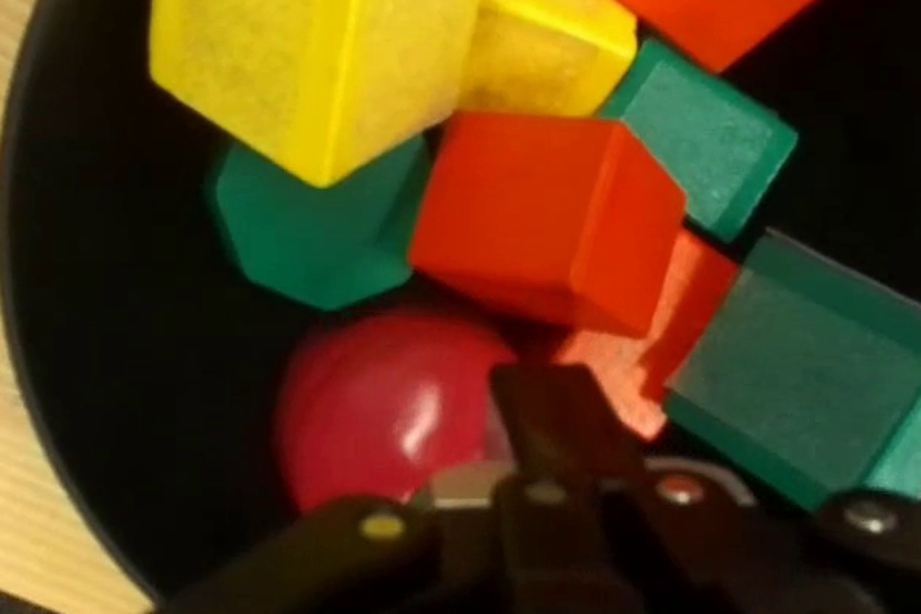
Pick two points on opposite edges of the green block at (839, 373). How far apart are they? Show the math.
Actual size: about 3.7 cm
Edge pixels: (769, 485), (892, 290)
Size in the image = sqrt((892 - 769)^2 + (485 - 290)^2) = 231 px
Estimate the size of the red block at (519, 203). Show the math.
Actual size: about 4.2 cm
Edge pixels: (430, 177), (671, 249)
Size in the image = sqrt((671 - 430)^2 + (249 - 177)^2) = 252 px
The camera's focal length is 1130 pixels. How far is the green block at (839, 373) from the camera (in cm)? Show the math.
Distance = focal length * actual size / size in the image = 1130 * 3.7 / 231 = 18.1 cm
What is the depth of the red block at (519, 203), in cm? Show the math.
Distance = focal length * actual size / size in the image = 1130 * 4.2 / 252 = 18.8 cm
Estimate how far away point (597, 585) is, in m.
0.102
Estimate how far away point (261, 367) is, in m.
0.216
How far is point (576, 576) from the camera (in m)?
0.104
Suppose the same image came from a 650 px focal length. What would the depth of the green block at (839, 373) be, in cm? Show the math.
Distance = focal length * actual size / size in the image = 650 * 3.7 / 231 = 10.4 cm
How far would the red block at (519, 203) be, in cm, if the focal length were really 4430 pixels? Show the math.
Distance = focal length * actual size / size in the image = 4430 * 4.2 / 252 = 73.8 cm
